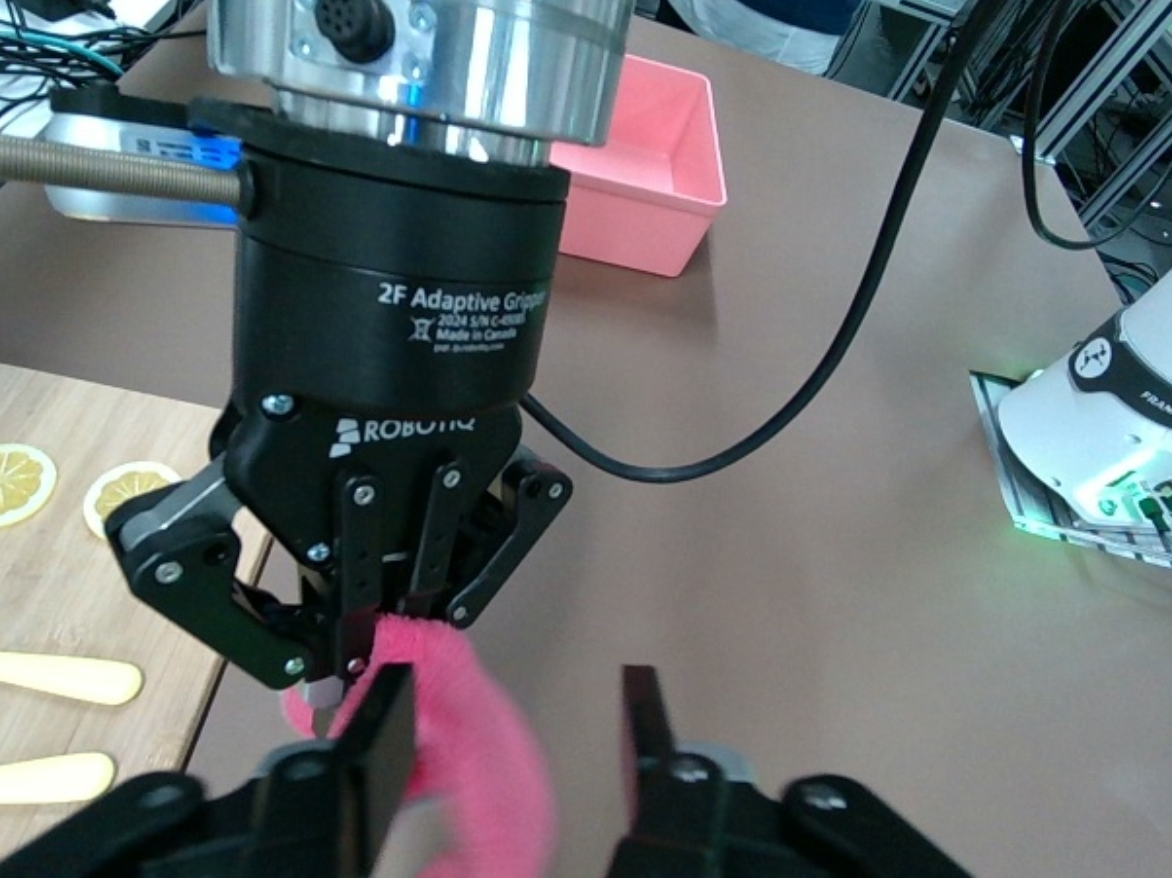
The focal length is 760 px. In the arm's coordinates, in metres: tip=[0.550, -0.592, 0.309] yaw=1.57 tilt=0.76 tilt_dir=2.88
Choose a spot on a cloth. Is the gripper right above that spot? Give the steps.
Cloth: pixel (477, 752)
Going straight down, the gripper lands at: (482, 760)
Offset right in the image ≈ -0.002 m
Offset up in the image ≈ 0.002 m
Image right, in the arm's axes = (cos(yaw), sin(yaw)) = (cos(1.57), sin(1.57)) = (0.001, 1.000)
Image up, in the arm's axes = (-sin(yaw), cos(yaw)) = (-1.000, 0.001)
Move = offset right × image right + offset up × image up = -0.002 × (0.001, 1.000) + 0.002 × (-1.000, 0.001) = (-0.002, -0.002) m
Target = tip + move = (0.550, -0.592) + (-0.002, -0.002) = (0.548, -0.594) m
Length of the move = √((-0.002)² + (-0.002)²) = 0.003 m
Lined up (within 0.02 m)? 0.003 < 0.02, so yes
